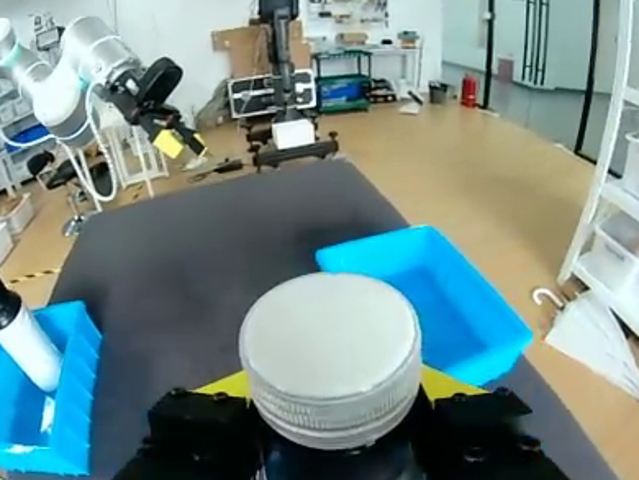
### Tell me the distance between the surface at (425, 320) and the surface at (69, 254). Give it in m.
0.71 meters.

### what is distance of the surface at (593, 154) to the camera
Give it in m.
2.53 meters.

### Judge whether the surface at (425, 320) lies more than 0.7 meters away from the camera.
No.

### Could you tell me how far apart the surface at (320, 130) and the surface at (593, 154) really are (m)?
2.81 meters.

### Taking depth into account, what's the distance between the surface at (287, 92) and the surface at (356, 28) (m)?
2.32 meters.

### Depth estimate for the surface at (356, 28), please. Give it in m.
3.95 meters.

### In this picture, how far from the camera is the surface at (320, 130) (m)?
3.41 meters.

